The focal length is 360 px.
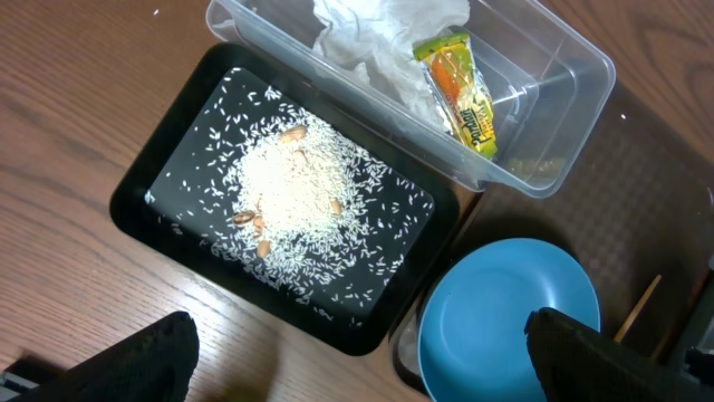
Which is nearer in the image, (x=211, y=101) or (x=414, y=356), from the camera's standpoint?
(x=211, y=101)

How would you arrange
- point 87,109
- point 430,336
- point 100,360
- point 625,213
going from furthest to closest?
1. point 625,213
2. point 430,336
3. point 87,109
4. point 100,360

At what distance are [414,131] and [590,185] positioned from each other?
246 millimetres

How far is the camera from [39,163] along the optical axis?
31.9 centimetres

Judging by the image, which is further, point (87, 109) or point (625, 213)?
point (625, 213)

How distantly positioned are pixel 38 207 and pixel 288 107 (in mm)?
241

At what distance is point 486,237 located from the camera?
0.40m

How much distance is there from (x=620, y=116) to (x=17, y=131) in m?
0.62

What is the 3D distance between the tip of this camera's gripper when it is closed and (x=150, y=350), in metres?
0.05

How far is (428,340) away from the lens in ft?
1.27

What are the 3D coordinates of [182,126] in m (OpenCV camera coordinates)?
(-0.163, -0.069, 0.333)

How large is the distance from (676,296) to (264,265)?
50.5 centimetres

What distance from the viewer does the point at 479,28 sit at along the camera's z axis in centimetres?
34.9

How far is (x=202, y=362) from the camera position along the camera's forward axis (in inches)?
14.09

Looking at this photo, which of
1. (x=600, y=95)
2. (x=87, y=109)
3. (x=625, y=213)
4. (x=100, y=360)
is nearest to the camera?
(x=100, y=360)

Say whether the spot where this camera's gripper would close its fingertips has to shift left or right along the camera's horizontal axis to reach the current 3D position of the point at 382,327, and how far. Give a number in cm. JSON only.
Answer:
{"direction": "right", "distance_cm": 2.4}

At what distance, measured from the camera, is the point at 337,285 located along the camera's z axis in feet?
1.22

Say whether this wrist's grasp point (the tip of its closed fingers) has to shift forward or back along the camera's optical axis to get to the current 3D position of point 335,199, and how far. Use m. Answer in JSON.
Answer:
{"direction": "forward", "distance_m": 0.269}

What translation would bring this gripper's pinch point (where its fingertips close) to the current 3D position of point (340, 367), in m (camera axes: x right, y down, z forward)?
(-0.019, 0.142, 0.288)

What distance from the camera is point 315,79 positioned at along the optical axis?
0.33 meters

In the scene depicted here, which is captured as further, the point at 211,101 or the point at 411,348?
the point at 411,348

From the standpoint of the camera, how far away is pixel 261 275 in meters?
0.36

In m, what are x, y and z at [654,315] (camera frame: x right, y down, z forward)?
(0.368, 0.142, 0.448)

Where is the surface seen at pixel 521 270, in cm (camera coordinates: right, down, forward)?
(18.1, 7.7, 40.3)

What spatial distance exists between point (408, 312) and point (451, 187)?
0.14 metres

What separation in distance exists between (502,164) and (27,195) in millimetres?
454

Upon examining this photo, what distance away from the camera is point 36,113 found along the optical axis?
316 mm
